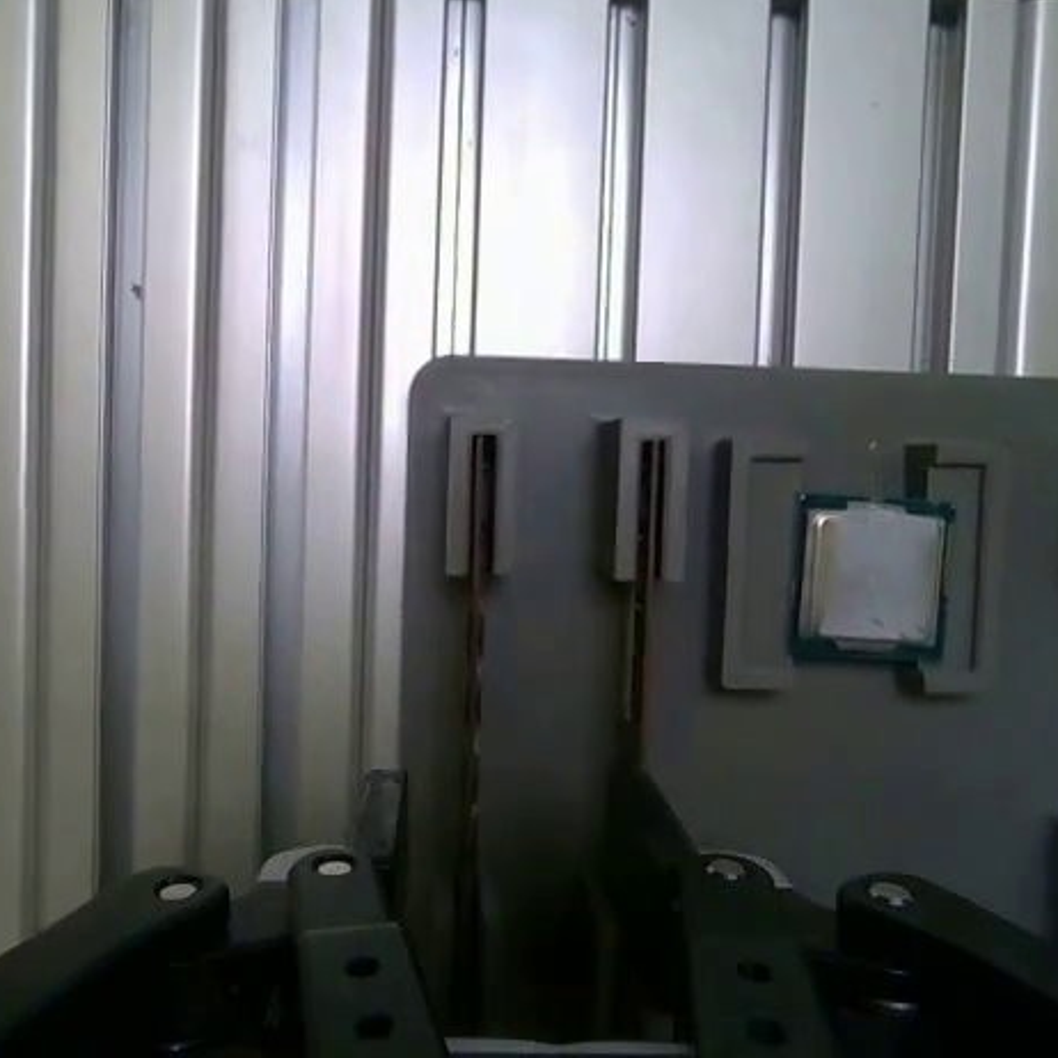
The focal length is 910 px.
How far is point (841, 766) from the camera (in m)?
0.22
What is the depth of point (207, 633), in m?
0.22
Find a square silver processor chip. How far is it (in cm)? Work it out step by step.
Position in the image: (873, 555)
Endpoints: (867, 650), (877, 503)
Span in the image = sqrt((877 - 867)**2 + (650 - 503)**2) = 147 px
True span ~ 3.3 cm
Distance = focal length * true span / span in the image = 910 * 3.3 / 147 = 20.4 cm
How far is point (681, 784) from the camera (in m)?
0.22
